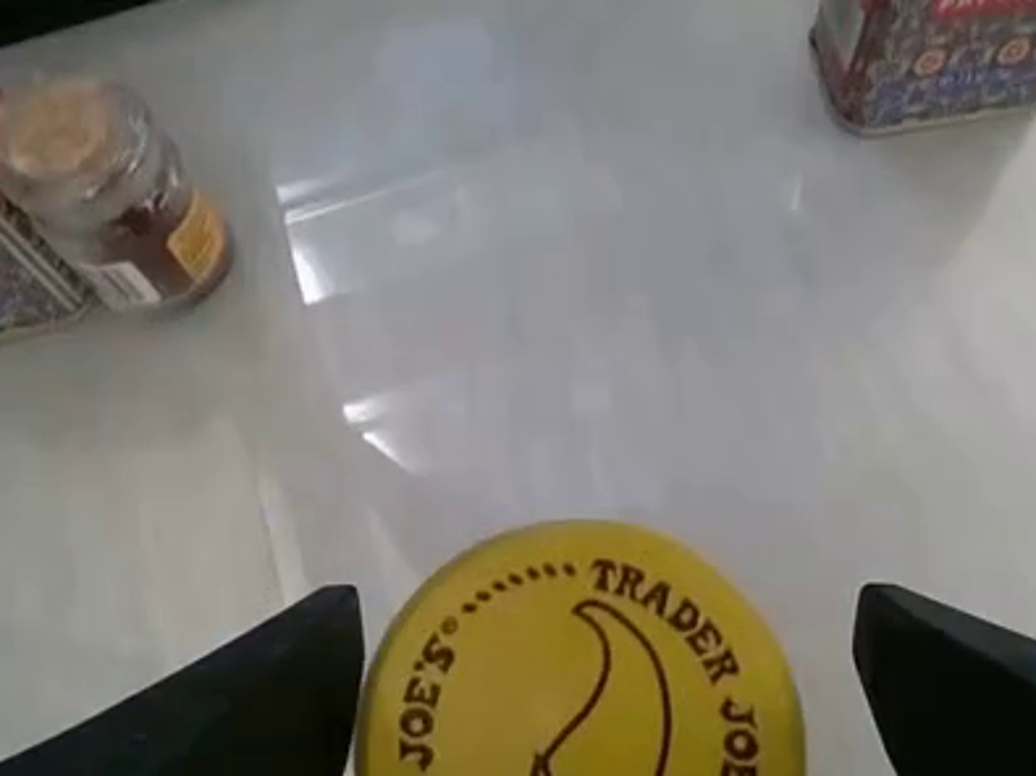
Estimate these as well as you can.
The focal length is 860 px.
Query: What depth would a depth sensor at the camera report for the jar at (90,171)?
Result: 208 mm
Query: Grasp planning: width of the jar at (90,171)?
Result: 40 mm
